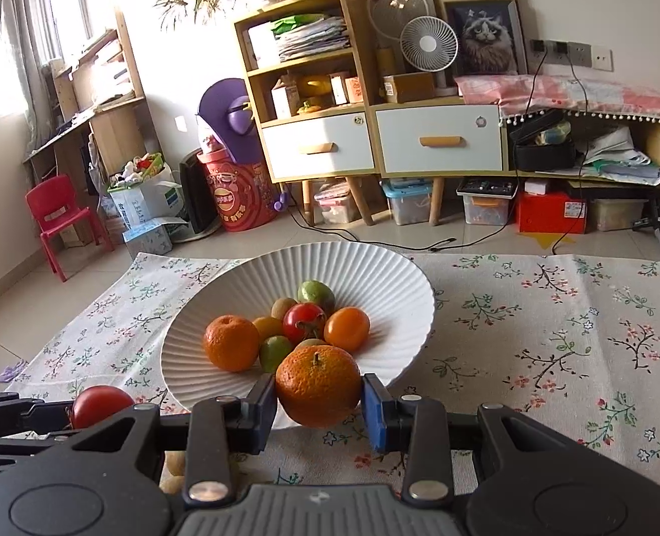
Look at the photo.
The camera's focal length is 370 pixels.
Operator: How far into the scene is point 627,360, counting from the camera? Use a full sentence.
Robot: In camera coordinates, point 627,360 has a depth of 0.20 m.
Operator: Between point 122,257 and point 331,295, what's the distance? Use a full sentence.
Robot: The Euclidean distance from point 122,257 to point 331,295 measures 1.61 m.
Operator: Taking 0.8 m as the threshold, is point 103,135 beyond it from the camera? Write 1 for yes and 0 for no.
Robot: 1
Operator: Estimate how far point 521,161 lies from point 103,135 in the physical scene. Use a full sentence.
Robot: A straight line from point 103,135 to point 521,161 would be 1.74 m long.
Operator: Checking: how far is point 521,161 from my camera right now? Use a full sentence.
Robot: From the viewpoint of this photo, point 521,161 is 0.93 m away.
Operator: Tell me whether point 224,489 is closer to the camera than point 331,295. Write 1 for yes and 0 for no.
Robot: 1
